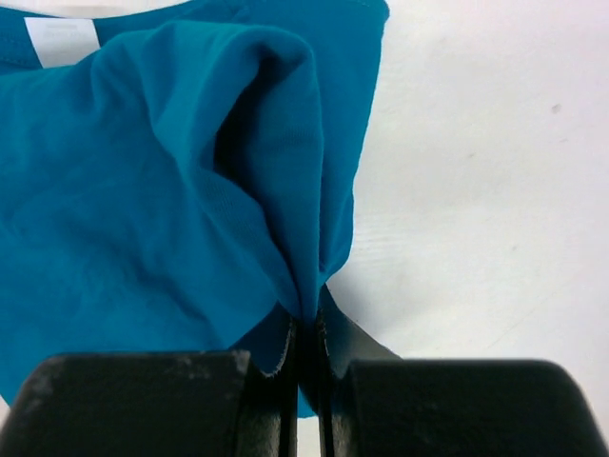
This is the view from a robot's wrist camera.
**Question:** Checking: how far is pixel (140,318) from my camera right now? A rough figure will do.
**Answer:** 18 cm

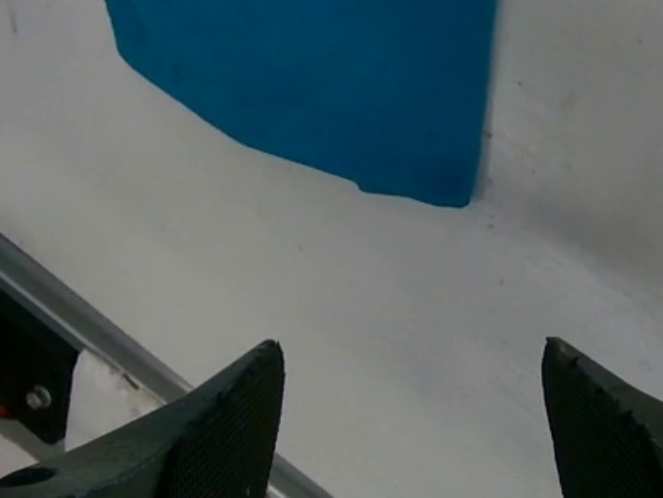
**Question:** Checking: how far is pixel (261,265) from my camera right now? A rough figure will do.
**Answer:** 28 cm

